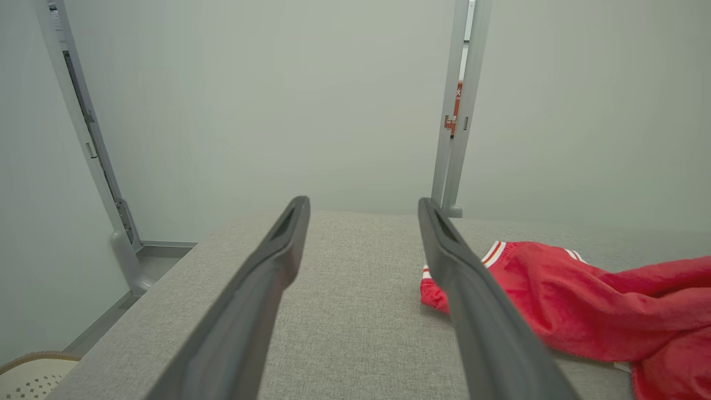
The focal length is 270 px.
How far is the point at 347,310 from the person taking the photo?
28.9cm

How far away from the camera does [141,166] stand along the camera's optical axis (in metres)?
0.812

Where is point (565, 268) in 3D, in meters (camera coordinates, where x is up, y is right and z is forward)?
(-0.074, 0.199, 0.251)

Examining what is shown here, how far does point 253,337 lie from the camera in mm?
62

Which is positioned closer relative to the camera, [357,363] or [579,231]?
[357,363]

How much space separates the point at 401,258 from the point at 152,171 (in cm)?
83.1

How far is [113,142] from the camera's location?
782mm

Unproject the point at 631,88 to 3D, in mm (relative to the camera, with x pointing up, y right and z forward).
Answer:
(261, 700, 655)

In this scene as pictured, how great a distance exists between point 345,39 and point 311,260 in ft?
1.799

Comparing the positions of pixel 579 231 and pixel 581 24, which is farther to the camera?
pixel 581 24

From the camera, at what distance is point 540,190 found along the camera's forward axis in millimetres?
780

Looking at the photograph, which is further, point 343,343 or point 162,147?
point 162,147

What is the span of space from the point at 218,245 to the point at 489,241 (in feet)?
1.363

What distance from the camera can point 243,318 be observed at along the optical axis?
6.2 cm

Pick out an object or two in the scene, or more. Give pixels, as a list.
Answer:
- pale perforated basket (33, 377)

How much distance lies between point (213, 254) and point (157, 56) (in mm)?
609

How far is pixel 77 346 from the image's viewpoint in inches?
21.34

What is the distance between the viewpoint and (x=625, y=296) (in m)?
0.209
